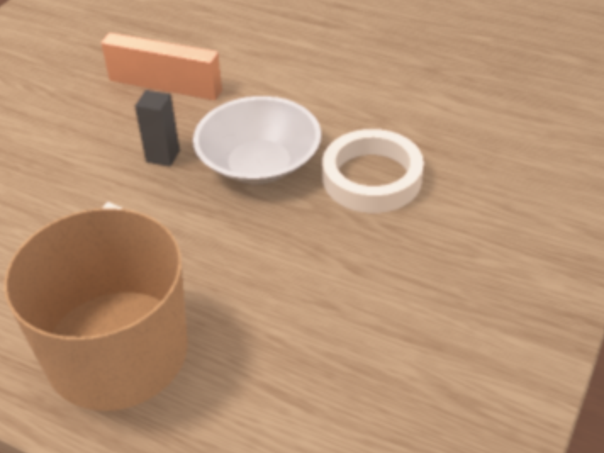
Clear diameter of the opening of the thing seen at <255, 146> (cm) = 12
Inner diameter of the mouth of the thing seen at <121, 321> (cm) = 13
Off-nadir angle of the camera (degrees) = 45
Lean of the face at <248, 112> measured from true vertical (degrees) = 39
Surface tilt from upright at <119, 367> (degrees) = 4
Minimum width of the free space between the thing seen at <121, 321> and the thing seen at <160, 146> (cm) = 17
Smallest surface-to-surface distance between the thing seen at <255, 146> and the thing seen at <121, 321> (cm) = 14
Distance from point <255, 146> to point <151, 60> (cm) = 17
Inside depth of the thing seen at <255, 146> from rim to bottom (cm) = 3
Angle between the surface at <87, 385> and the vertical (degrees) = 4
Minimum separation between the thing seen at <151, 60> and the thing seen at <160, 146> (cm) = 9
